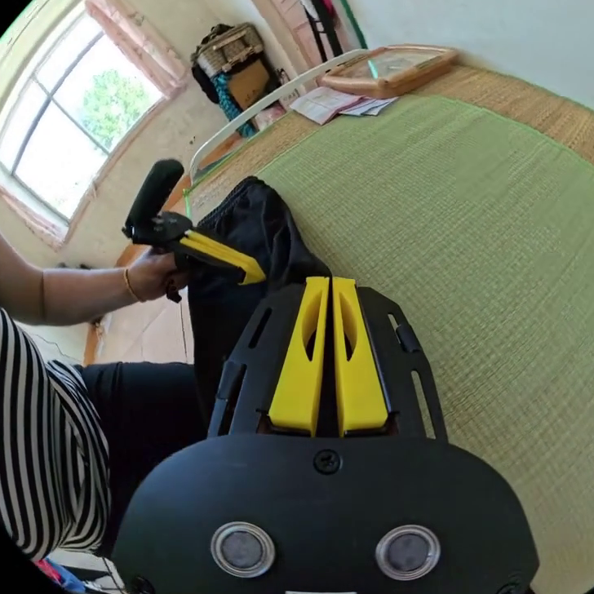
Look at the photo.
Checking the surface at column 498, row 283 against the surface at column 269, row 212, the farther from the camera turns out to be the surface at column 269, row 212.
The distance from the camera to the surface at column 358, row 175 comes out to 415 millimeters.
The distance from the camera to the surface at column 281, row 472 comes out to 45 millimeters.
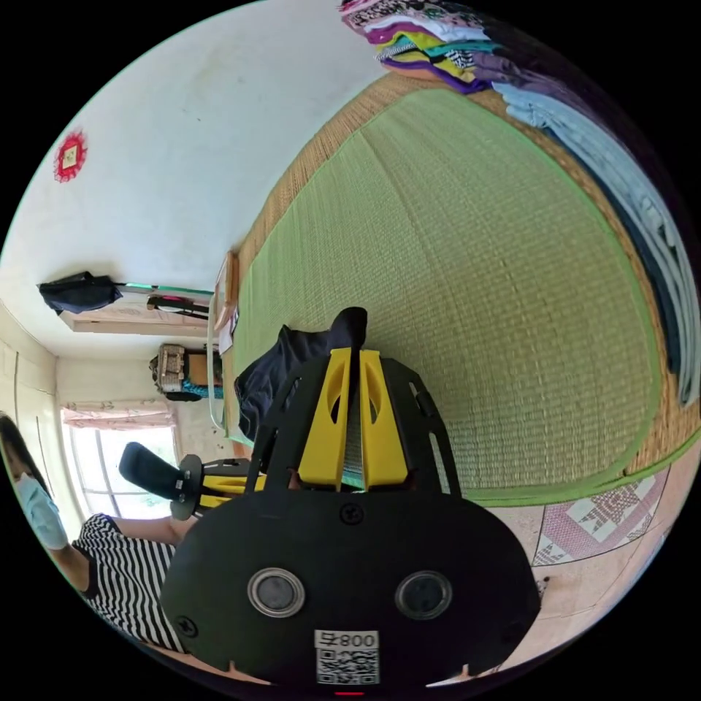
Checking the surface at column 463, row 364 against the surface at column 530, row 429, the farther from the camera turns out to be the surface at column 463, row 364.
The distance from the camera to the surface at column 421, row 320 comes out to 287 millimeters.
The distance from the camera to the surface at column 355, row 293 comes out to 384 millimeters.
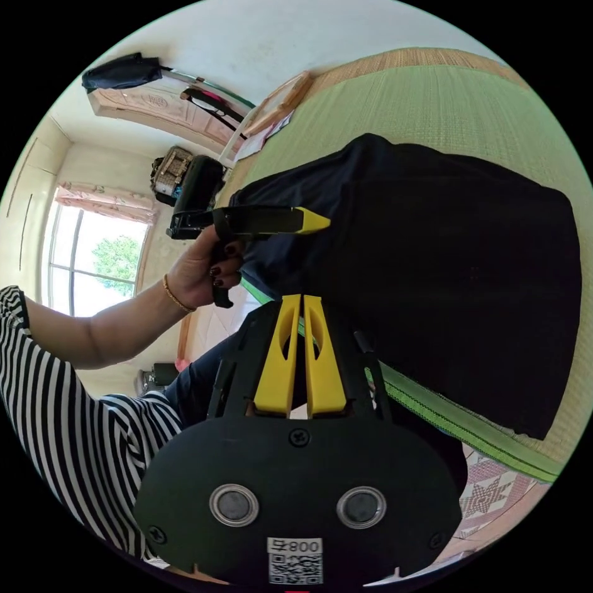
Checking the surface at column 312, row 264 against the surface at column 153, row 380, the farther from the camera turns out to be the surface at column 153, row 380.
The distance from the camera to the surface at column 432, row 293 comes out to 138 millimeters.
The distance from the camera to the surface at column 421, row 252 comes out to 153 millimeters.
